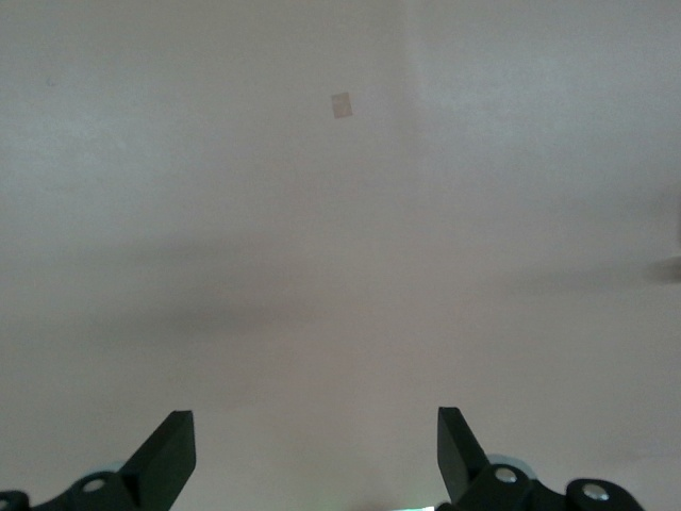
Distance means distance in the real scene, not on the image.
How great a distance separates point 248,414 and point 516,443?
16.66 inches

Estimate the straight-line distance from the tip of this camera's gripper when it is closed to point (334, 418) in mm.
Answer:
503

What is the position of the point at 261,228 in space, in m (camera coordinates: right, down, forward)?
(-0.113, -0.044, 0.567)

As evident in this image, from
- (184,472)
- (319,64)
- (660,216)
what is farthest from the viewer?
(660,216)

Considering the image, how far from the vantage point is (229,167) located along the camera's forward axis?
1.799 feet

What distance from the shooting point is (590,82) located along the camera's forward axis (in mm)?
532

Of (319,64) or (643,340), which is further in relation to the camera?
(643,340)

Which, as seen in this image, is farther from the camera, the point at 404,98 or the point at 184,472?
the point at 404,98

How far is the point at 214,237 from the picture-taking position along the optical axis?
568mm

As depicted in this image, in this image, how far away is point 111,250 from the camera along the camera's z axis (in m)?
0.570

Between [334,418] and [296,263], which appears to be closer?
[296,263]

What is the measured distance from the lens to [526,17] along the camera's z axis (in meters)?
0.514

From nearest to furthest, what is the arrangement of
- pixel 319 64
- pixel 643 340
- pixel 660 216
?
pixel 319 64 → pixel 660 216 → pixel 643 340

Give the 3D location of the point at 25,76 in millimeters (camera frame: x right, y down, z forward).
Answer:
(-404, -233, 519)

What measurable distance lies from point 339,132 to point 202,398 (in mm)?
439

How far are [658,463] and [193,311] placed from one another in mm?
769

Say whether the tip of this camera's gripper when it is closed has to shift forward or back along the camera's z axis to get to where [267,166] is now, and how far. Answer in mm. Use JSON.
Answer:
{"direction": "forward", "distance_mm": 384}

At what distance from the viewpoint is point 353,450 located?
2.119 feet

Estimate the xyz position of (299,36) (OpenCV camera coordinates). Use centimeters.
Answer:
(-5.6, -28.1, 51.5)

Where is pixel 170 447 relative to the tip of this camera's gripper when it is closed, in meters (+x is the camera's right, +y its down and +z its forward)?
(-0.044, -0.003, -0.035)

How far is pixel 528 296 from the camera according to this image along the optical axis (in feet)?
1.950

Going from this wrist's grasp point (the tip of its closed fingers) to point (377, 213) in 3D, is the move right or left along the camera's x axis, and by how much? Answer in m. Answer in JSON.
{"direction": "right", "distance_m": 0.056}

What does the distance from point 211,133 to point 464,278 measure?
398mm

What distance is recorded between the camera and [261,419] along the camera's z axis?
63.1cm

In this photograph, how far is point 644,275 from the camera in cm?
59.1

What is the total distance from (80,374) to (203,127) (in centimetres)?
40.9

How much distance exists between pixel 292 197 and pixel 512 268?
1.068 ft
